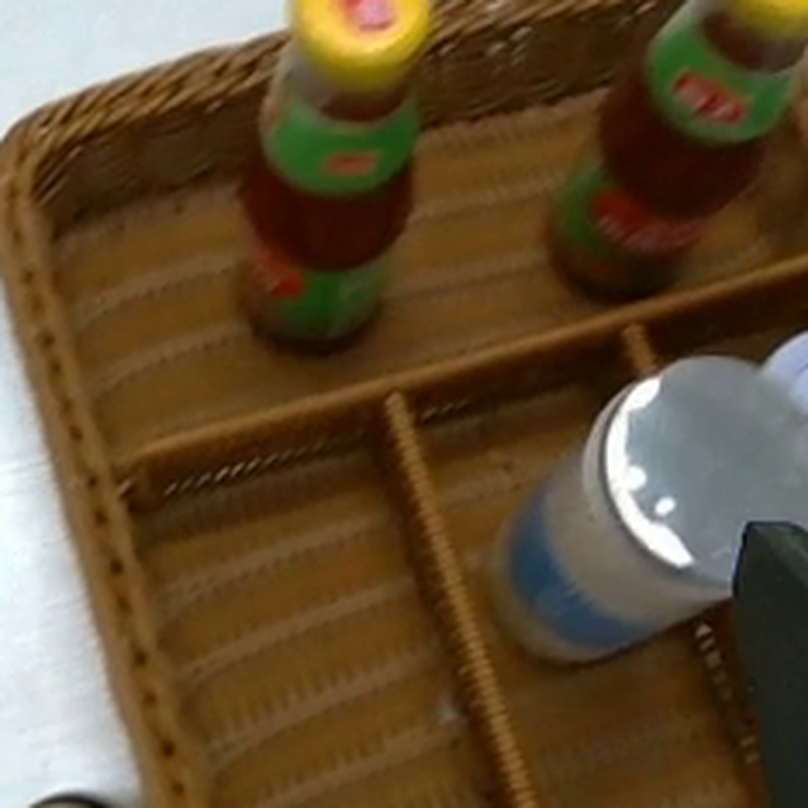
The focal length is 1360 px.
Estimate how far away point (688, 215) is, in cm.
42.7
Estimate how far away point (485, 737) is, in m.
0.42
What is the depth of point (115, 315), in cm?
47.8
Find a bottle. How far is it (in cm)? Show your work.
Position in the image: (685, 122)
Edge pixels: (634, 62), (769, 132)
Size in the image = √((769 − 634)² + (132 − 62)²) = 152 px
Actual size ≈ 4.4 cm
Depth = focal length × actual size / size in the image = 1360 × 4.4 / 152 = 39.4 cm
